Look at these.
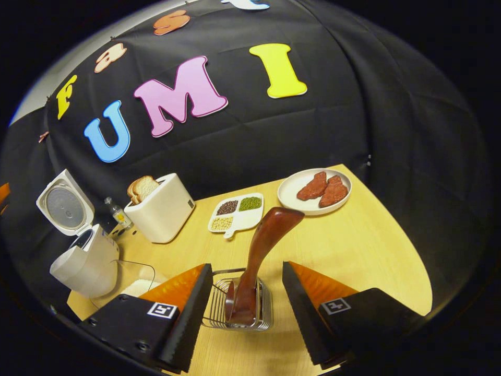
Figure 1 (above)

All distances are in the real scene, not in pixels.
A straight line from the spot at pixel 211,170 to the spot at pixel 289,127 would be 367mm long.
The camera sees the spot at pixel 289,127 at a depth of 584mm.
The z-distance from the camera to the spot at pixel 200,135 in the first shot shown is 603mm.
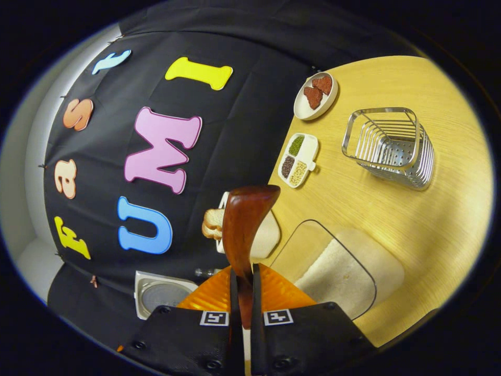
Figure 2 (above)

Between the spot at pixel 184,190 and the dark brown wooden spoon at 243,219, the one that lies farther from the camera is the spot at pixel 184,190.
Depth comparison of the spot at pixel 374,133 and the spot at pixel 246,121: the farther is the spot at pixel 246,121.
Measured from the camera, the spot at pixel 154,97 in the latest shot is 535mm away.
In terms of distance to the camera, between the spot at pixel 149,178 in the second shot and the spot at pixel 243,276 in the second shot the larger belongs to the spot at pixel 149,178 in the second shot.
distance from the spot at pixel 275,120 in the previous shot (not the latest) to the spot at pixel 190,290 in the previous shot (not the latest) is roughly 621mm
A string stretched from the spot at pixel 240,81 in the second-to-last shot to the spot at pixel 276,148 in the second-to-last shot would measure 331mm.
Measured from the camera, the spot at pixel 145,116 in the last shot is 552mm away.
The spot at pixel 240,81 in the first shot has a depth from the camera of 498mm.
